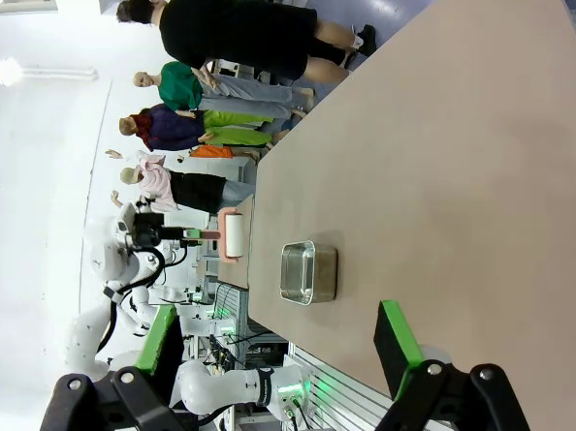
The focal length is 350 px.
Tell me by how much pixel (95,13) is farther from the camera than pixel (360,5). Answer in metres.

0.90

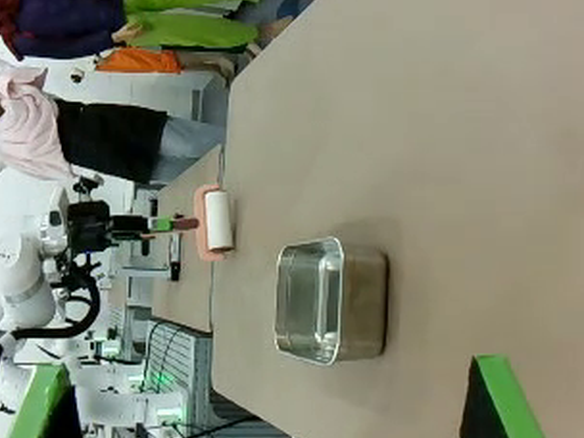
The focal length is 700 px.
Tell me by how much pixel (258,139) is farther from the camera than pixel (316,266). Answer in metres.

0.35

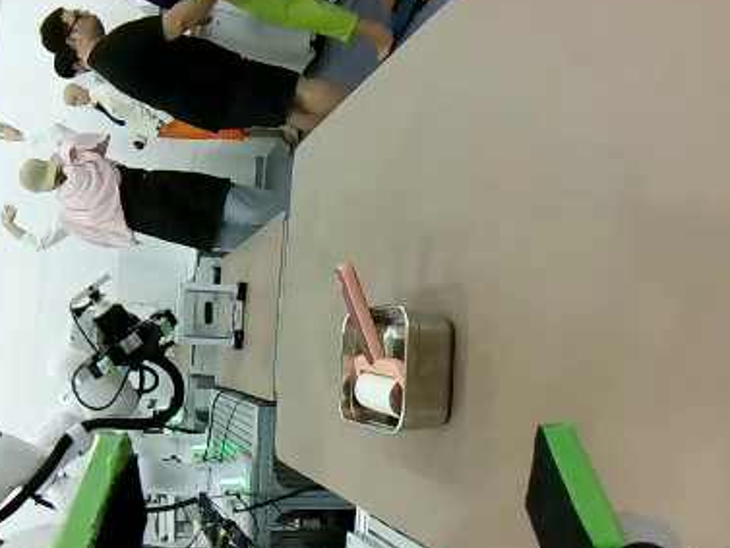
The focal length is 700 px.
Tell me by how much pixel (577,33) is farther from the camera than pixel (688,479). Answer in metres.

0.15

